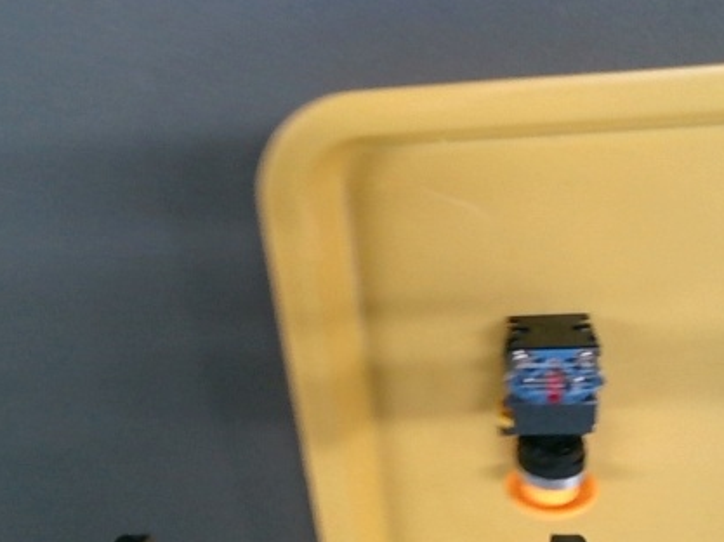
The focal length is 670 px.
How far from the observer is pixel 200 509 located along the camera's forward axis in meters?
0.337

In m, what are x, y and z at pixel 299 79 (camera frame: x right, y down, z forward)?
(-0.022, -0.069, 0.249)

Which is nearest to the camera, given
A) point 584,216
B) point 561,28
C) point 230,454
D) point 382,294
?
point 561,28

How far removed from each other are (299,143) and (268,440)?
0.152m

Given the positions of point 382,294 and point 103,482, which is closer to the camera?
point 382,294

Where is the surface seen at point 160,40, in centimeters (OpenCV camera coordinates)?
(-7.3, -8.3, 25.2)

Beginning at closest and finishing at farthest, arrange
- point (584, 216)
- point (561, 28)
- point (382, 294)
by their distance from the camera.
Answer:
point (561, 28), point (584, 216), point (382, 294)

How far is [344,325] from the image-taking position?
0.897ft

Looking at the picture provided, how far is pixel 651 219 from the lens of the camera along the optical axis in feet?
0.814

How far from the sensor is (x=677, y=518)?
296 mm

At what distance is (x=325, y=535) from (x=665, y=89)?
22.5 centimetres

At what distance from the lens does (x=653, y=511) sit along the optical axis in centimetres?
29.7

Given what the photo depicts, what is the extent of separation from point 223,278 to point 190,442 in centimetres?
9.0

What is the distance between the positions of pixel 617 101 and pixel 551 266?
71 mm

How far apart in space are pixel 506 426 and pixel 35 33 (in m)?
0.230

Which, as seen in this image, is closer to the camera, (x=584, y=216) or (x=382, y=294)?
(x=584, y=216)

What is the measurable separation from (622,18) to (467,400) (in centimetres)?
15.8

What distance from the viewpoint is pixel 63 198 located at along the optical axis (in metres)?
0.282

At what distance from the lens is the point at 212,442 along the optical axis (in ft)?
1.048

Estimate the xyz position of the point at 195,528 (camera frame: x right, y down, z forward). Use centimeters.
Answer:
(-8.7, 13.4, 34.3)

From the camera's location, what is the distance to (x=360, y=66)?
24.5 cm

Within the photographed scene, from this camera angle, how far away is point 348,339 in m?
0.277

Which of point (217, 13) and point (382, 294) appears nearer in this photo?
point (217, 13)
